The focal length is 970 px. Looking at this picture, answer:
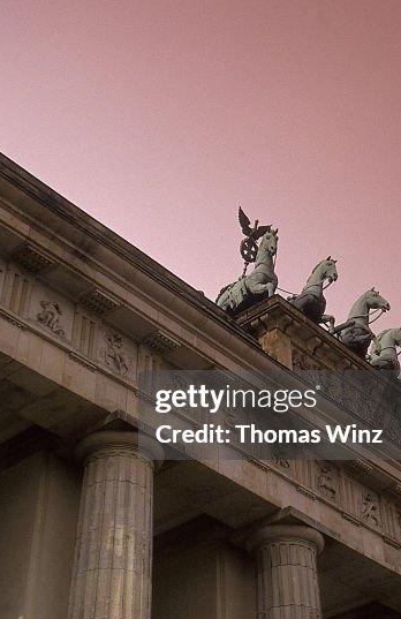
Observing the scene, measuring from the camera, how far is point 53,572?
54.8 feet

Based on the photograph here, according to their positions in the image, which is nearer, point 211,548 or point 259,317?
point 211,548

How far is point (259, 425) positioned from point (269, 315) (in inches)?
195

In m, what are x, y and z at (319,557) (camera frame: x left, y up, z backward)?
(-2.49, -5.12, -20.71)

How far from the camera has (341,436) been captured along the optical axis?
70.6 ft

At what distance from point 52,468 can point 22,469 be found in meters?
0.60

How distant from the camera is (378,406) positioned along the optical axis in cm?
2527

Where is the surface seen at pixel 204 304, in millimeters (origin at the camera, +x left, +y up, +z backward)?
(-80, 96, -18548)

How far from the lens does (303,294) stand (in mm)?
26115

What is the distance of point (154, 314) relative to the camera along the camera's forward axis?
695 inches

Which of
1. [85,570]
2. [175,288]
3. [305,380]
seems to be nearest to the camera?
[85,570]

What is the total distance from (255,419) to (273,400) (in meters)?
0.62

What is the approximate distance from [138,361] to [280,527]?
173 inches

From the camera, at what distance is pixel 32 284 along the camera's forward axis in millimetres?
16548

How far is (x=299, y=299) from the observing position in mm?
25990

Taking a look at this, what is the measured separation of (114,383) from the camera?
16.9 m

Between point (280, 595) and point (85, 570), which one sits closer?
point (85, 570)

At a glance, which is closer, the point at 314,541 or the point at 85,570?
the point at 85,570

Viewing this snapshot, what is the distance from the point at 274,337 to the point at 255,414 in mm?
4235

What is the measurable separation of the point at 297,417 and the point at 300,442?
492 mm

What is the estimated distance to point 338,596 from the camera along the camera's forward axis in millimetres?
22915

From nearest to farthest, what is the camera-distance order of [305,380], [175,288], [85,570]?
[85,570], [175,288], [305,380]

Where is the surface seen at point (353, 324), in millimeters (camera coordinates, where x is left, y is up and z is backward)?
(-4308, -413, -27434)
